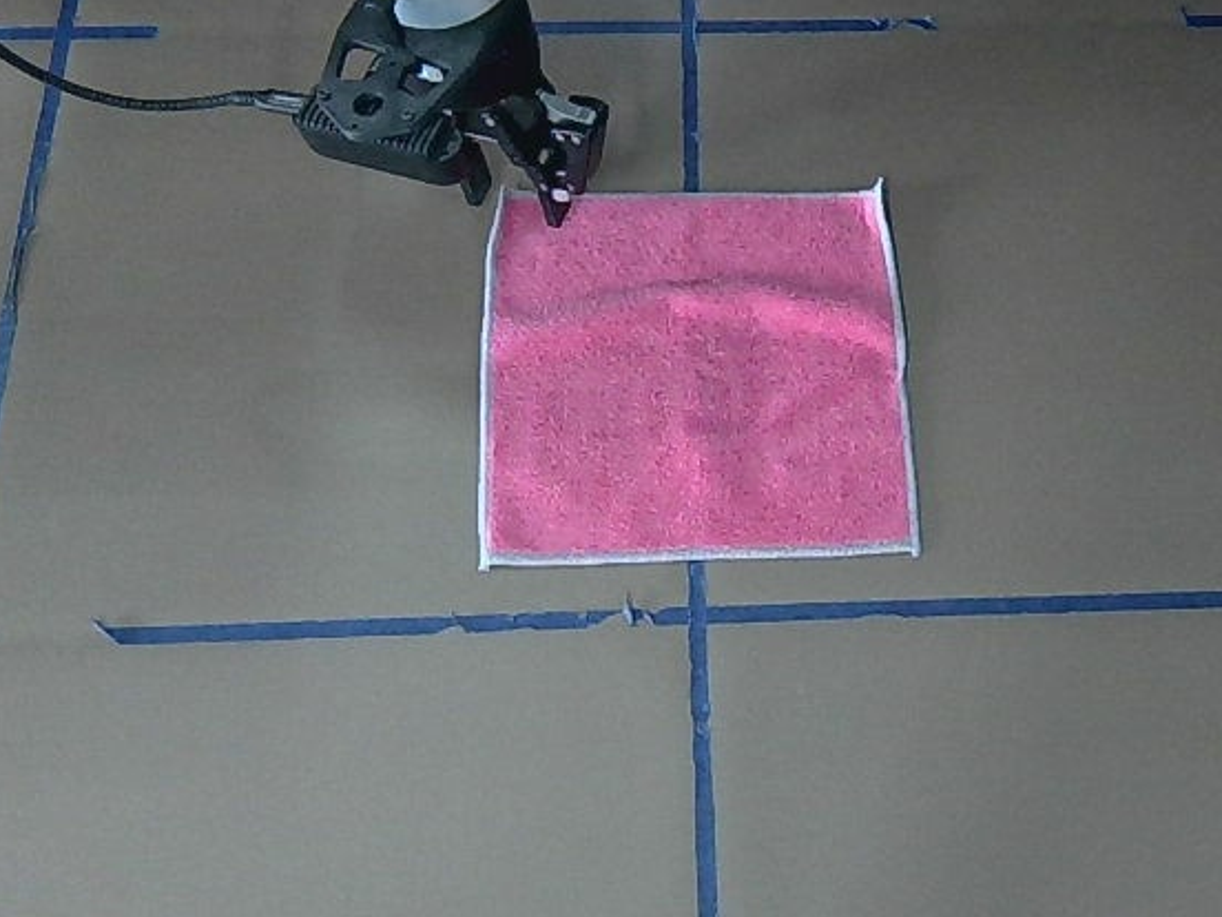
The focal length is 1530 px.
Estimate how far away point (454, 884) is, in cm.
77.3
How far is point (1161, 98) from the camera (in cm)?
98.8
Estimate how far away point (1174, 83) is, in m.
0.997
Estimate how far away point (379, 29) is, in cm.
74.4
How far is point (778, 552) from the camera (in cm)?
84.7
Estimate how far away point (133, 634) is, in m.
0.815
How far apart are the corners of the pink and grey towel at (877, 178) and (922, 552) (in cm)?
24.4
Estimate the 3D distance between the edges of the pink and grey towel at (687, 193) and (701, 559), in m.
0.233
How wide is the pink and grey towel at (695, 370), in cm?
24.5
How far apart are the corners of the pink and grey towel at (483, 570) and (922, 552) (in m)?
0.242
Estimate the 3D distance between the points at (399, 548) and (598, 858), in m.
0.203
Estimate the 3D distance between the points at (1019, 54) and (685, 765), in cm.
50.9
